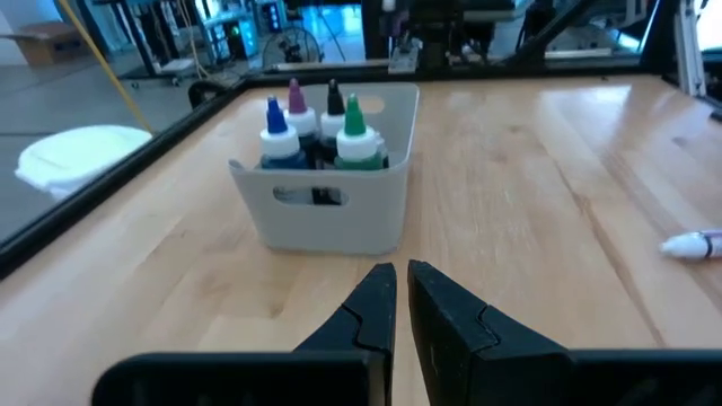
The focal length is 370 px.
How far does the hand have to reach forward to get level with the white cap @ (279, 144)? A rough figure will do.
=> about 16 cm
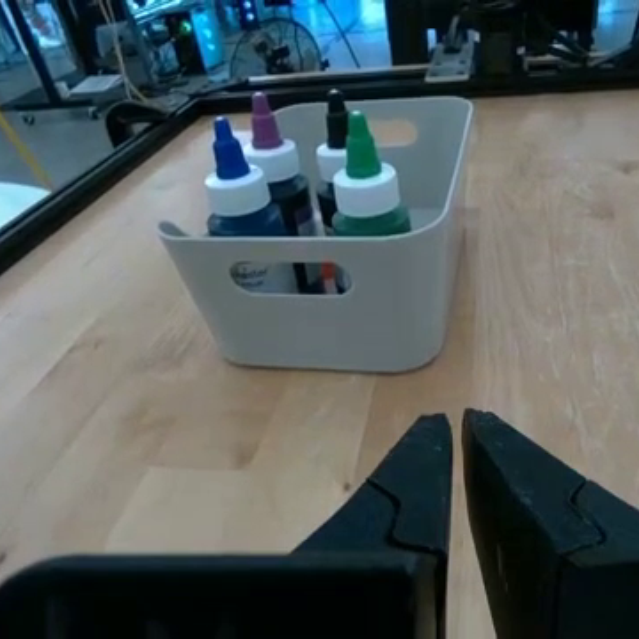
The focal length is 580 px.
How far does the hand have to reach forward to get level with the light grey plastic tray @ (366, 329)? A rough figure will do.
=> about 16 cm
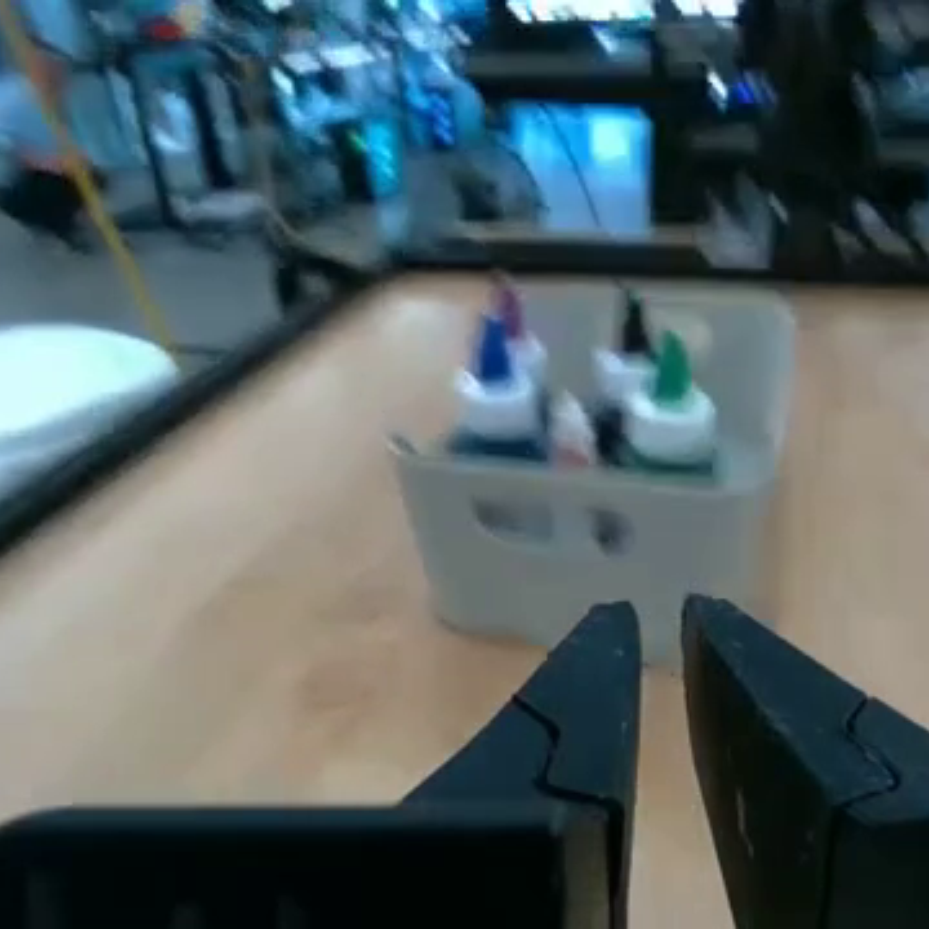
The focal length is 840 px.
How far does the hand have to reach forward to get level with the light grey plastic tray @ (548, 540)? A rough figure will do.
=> about 17 cm
